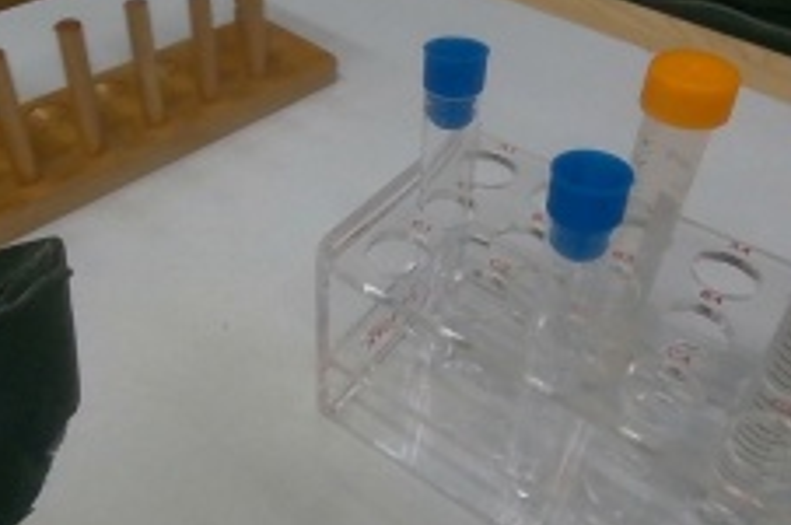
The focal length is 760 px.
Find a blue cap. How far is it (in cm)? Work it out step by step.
Location: (589, 173)
Edges: (589, 152), (589, 260)
Size in pixels = 260 - 152 = 108 px
Actual size ~ 2.3 cm
Distance from the camera = focal length * actual size / size in pixels = 760 * 2.3 / 108 = 16.2 cm
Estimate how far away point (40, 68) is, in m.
0.40
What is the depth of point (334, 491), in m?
0.23
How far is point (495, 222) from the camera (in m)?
0.21
